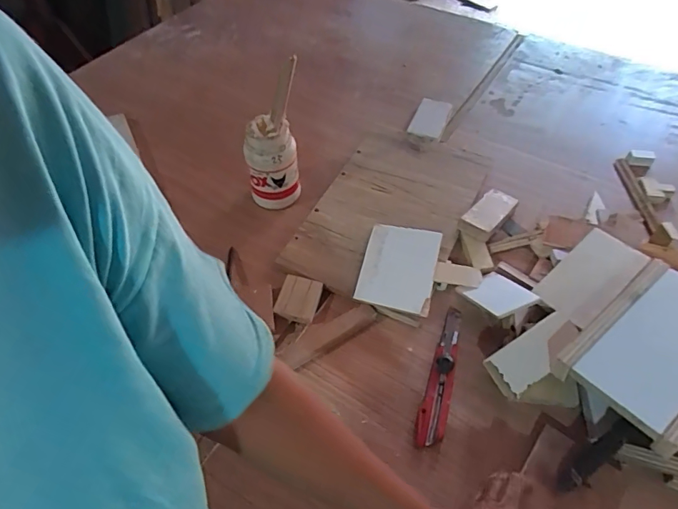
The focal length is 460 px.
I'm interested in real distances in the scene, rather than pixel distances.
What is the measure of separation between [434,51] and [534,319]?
0.78 meters

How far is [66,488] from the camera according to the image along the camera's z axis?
18.3 cm

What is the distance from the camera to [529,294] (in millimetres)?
598

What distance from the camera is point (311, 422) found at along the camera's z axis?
1.098 feet

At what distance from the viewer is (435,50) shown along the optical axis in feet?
3.66

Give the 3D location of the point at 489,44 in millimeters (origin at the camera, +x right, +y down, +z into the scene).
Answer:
(363, -506, 1104)

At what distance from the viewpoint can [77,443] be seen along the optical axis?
18.6 cm

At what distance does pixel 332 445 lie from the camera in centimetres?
33.7

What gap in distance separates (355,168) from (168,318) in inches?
23.55

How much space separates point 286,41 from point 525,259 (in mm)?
792

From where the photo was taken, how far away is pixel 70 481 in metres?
0.18

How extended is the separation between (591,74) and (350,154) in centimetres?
59.9

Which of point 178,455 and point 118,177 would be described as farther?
point 178,455

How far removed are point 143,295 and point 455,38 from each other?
114.8 centimetres

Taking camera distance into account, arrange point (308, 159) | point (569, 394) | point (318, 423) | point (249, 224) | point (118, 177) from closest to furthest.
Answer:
point (118, 177), point (318, 423), point (569, 394), point (249, 224), point (308, 159)

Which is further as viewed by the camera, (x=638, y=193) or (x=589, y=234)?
(x=638, y=193)

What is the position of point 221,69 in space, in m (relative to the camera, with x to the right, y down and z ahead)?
(-0.281, -0.439, 1.089)

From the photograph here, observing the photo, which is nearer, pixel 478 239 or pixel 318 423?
pixel 318 423

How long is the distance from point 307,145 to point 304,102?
0.14 metres

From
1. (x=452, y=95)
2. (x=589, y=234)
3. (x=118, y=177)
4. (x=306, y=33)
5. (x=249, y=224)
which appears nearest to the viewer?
(x=118, y=177)

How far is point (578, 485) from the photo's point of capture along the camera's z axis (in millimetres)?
470

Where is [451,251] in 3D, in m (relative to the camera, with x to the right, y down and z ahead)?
(0.170, -0.004, 0.693)

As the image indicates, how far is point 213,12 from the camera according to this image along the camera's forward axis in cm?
126.3
